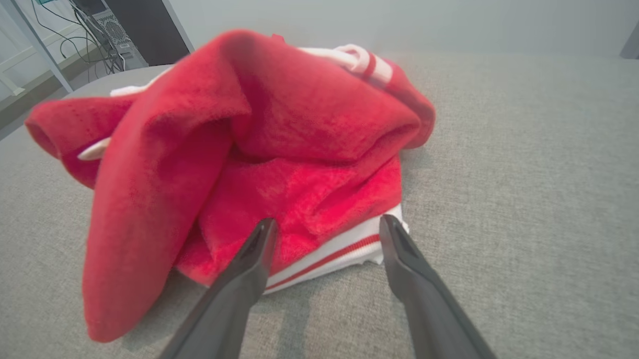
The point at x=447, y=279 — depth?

0.109 m

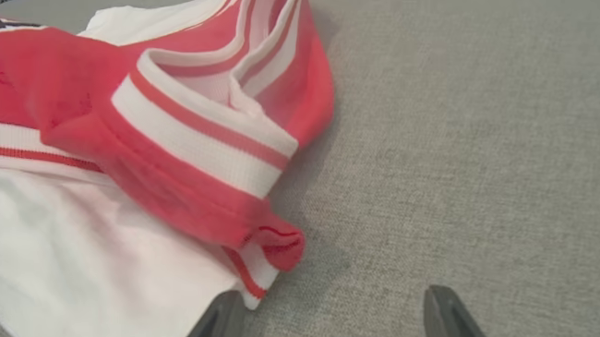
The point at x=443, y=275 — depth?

0.125 m

